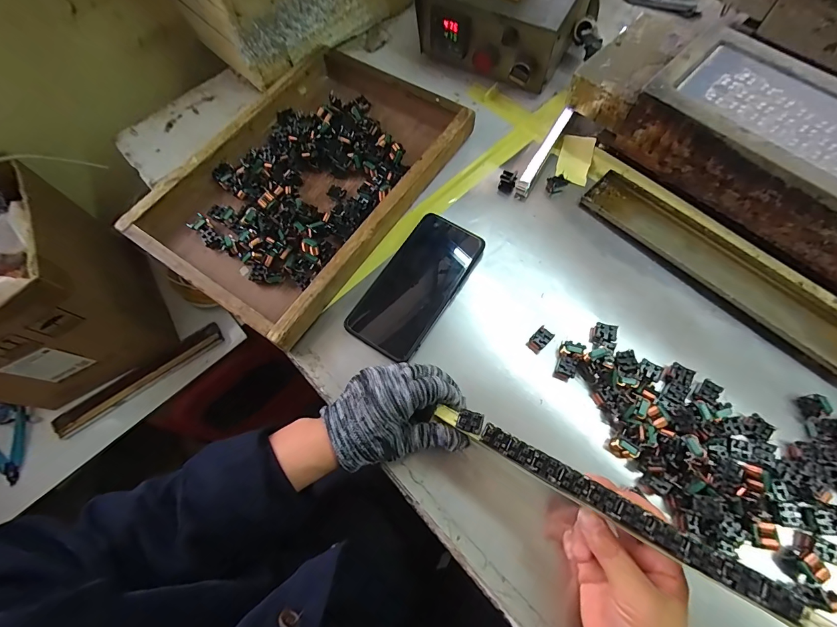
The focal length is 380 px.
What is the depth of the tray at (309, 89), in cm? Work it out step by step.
Opposite edges: (387, 72), (203, 292)
Actual span parallel to the image plane ≈ 33.2 cm
Apparent span = √((387 − 203)² + (292 − 72)²) = 287 px
Distance = focal length × actual span / apparent span = 380 × 33.2 / 287 = 44.0 cm
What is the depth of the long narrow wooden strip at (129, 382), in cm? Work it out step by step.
Opposite edges: (54, 432), (220, 329)
Actual span parallel to the image plane ≈ 32.1 cm
Apparent span = √((220 − 54)² + (432 − 329)²) = 195 px
Distance = focal length × actual span / apparent span = 380 × 32.1 / 195 = 62.6 cm
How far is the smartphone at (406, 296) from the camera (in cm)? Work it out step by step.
Opposite edges: (458, 226), (372, 347)
Actual span parallel to the image plane ≈ 15.4 cm
Apparent span = √((458 − 372)² + (347 − 226)²) = 148 px
Distance = focal length × actual span / apparent span = 380 × 15.4 / 148 = 39.5 cm
